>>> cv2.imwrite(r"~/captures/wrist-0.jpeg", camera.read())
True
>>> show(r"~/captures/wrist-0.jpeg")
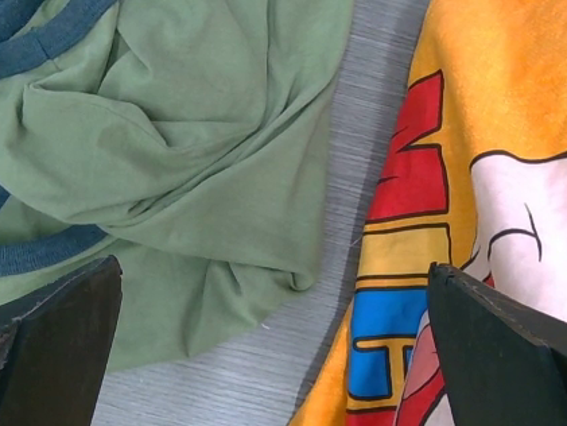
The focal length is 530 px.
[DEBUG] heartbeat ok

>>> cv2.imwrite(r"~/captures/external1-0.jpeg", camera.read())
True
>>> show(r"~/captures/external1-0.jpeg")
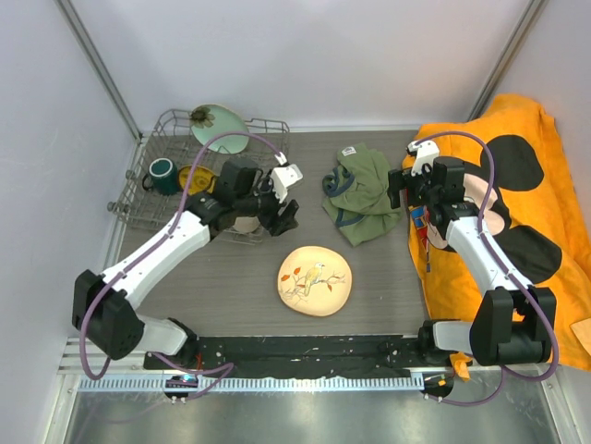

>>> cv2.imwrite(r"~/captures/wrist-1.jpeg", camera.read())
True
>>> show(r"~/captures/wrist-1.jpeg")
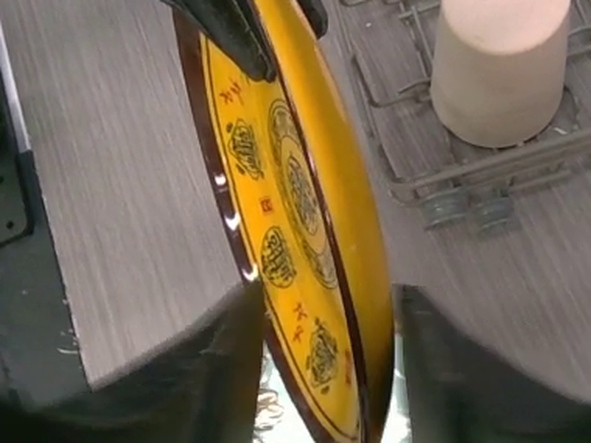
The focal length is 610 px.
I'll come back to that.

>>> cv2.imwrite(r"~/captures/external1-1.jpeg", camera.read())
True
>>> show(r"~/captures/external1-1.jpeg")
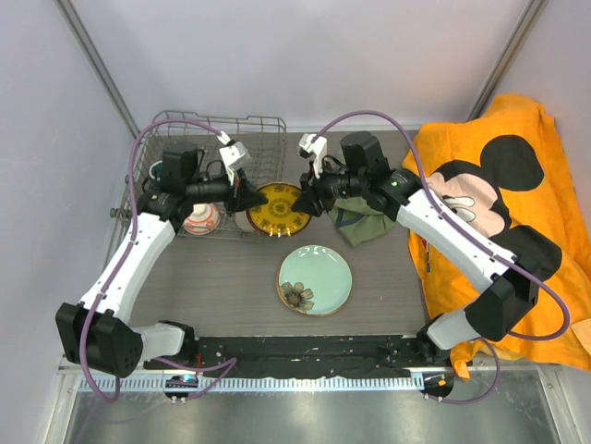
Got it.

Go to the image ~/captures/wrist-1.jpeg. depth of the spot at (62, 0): 535 millimeters
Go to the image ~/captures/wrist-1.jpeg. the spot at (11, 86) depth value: 528 millimeters
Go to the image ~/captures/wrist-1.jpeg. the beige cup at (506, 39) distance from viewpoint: 280 millimeters
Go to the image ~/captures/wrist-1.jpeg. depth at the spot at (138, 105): 490 millimeters
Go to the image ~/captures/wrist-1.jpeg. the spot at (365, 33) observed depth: 451 millimeters
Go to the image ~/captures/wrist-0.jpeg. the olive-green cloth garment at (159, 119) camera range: 264 millimeters
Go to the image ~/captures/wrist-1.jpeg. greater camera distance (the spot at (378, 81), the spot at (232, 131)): the spot at (378, 81)
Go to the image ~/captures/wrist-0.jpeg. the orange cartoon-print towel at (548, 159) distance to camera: 210 millimeters
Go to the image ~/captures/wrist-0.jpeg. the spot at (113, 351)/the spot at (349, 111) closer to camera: the spot at (113, 351)
